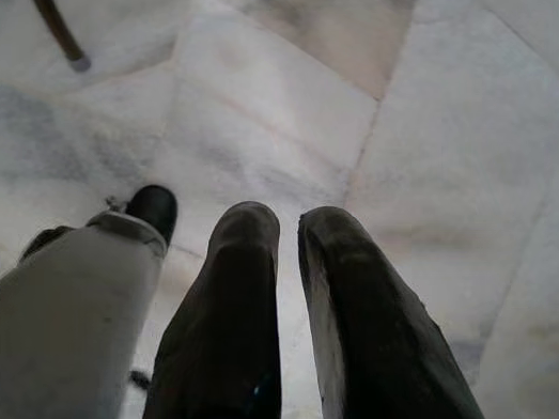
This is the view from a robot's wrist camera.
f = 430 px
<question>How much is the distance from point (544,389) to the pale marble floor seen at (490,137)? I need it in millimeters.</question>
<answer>506mm</answer>
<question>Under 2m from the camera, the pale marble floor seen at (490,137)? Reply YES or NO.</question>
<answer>YES</answer>
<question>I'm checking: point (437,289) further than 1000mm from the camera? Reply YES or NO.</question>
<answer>NO</answer>
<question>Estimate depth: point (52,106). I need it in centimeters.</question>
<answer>59.3cm</answer>
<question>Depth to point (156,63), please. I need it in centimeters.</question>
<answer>60.6cm</answer>
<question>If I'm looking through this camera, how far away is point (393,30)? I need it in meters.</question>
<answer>0.650m</answer>
